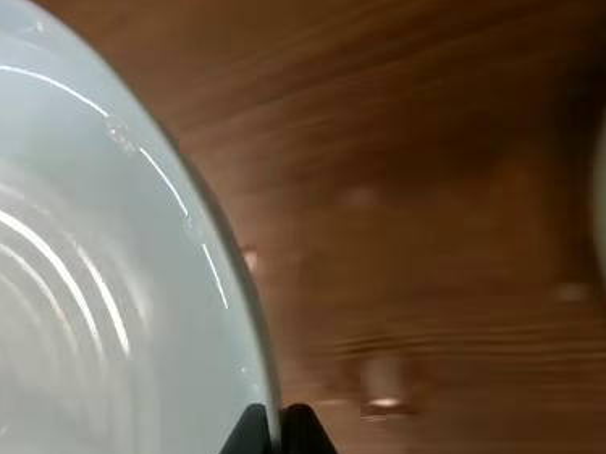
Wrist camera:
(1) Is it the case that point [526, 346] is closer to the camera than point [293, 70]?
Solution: yep
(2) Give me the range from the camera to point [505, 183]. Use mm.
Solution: It's roughly 201 mm from the lens.
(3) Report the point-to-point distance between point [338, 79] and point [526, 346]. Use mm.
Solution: It comes to 131 mm.
